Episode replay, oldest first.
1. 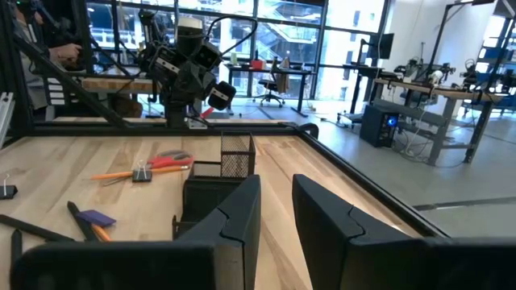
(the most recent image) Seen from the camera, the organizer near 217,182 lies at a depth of 0.42 meters.
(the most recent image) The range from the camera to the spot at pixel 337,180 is 0.56 meters.
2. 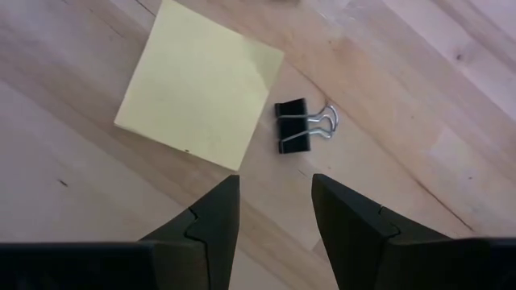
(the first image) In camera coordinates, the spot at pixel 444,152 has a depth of 3.13 meters.
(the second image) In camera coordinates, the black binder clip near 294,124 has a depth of 0.16 meters.
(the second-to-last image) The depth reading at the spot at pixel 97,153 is 0.58 meters.
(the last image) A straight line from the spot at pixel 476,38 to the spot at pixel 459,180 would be 0.12 meters long.
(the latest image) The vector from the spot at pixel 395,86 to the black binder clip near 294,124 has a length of 0.09 meters.
